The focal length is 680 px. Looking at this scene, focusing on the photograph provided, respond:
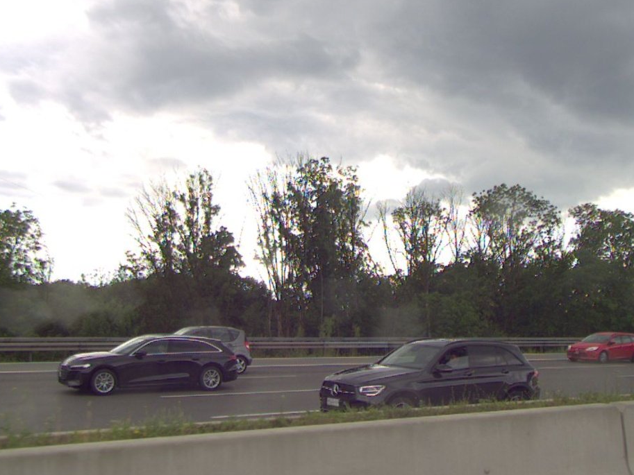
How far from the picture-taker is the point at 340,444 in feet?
13.0

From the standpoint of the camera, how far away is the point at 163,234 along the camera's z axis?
71355 mm

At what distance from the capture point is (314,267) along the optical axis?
7639 cm

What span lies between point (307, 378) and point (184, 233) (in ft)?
163

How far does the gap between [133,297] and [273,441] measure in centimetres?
6325

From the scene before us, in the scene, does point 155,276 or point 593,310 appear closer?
point 155,276

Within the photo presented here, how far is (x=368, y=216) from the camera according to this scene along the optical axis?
80390mm

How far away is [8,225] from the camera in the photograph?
61.9 meters

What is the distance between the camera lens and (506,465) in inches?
182

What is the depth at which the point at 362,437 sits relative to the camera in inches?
159

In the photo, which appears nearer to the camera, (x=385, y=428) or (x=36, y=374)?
(x=385, y=428)

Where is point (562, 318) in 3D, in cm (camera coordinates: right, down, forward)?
(2819, 906, 7954)

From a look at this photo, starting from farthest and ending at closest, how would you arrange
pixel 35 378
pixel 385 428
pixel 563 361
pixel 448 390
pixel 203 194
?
pixel 203 194 → pixel 563 361 → pixel 35 378 → pixel 448 390 → pixel 385 428

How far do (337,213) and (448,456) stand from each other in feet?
247

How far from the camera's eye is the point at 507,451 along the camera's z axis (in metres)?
4.69

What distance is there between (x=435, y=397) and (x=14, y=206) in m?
62.4

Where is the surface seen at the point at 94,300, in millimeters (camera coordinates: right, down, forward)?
(-18952, 5144, 57077)

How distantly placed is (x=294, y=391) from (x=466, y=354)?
201 inches

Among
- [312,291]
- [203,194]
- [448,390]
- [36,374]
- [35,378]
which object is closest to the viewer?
[448,390]

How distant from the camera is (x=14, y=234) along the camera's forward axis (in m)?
66.1

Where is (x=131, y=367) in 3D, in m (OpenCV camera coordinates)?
(-4.76, 3.20, 17.07)

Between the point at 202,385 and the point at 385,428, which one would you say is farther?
the point at 202,385

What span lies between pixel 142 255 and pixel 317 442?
63.2 meters
